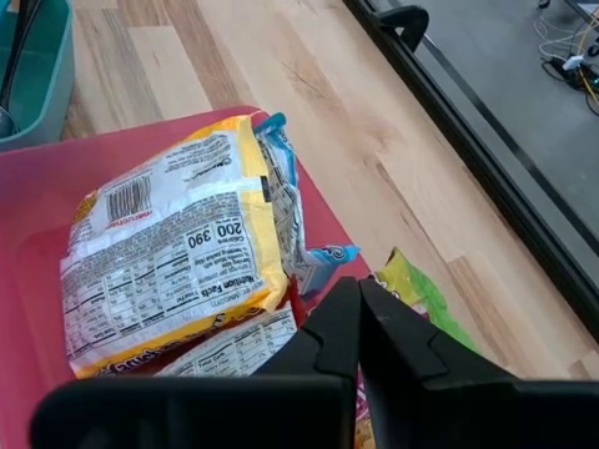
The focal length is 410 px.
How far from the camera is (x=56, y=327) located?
0.809 feet

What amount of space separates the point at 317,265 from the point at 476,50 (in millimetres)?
2616

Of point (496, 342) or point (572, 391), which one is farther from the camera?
point (496, 342)

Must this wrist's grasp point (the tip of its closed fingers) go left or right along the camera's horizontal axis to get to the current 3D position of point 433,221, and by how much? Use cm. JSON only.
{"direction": "right", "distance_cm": 10.6}

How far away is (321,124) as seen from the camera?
1.293 feet

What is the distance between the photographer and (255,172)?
21.0 cm

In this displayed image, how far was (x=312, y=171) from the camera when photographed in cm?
36.0

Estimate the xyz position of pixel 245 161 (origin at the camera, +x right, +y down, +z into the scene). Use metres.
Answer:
(-0.028, -0.032, 0.211)

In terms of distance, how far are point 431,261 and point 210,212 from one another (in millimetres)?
212

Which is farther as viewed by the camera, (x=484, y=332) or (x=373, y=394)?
(x=484, y=332)

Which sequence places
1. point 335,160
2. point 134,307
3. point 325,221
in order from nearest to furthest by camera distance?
1. point 134,307
2. point 325,221
3. point 335,160

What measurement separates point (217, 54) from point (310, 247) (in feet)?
0.87

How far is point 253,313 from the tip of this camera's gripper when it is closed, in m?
0.10

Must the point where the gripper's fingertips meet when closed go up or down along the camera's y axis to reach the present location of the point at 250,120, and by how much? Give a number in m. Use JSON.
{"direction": "up", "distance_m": 0.076}

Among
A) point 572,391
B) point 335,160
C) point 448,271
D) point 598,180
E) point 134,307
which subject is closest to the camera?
point 572,391

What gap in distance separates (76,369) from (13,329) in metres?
0.05

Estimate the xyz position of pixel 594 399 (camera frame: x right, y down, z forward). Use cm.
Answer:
(2.6, 1.5, 3.4)

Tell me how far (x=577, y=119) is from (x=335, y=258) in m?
2.63

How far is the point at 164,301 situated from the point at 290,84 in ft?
0.94

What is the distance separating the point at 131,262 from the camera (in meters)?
0.21

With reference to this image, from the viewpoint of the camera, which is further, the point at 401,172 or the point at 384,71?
the point at 384,71

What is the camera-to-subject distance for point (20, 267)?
10.23 inches

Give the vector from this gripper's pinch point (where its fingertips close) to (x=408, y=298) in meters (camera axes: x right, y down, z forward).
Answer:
(0.039, 0.018, 0.094)

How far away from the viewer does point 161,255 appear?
0.21m

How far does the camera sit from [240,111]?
296 millimetres

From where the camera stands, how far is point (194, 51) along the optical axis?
40.4 centimetres

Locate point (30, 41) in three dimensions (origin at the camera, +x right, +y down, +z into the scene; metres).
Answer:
(-0.201, -0.137, 0.314)
